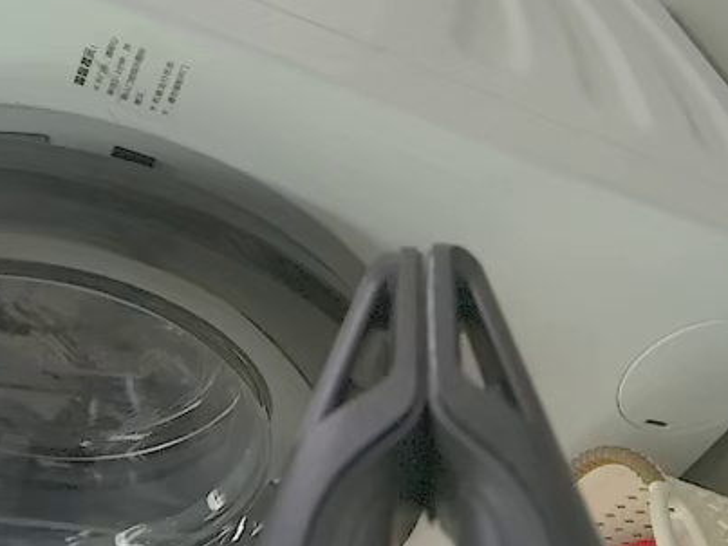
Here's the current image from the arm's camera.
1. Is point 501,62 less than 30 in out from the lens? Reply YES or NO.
YES.
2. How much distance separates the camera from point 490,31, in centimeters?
About 54.7 cm.
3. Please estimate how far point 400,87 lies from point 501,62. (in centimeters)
Around 10.4 cm, point to point.
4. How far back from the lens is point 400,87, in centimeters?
Estimated at 43.7 cm.
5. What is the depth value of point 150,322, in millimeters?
Approximately 532 mm.
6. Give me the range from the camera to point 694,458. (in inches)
Estimated at 24.6 in.
